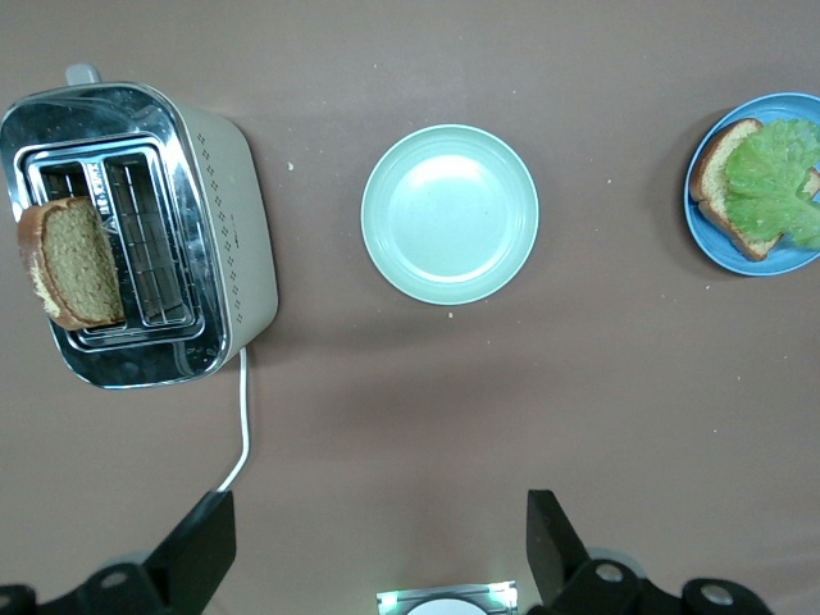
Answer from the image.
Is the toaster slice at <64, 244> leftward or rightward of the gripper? Left, I think.
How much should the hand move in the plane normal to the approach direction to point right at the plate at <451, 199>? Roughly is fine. The gripper should go 5 centimetres right and 16 centimetres up.
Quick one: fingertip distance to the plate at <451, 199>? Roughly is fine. 45 centimetres from the fingertips.
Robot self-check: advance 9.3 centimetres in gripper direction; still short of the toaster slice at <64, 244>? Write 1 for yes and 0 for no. 1
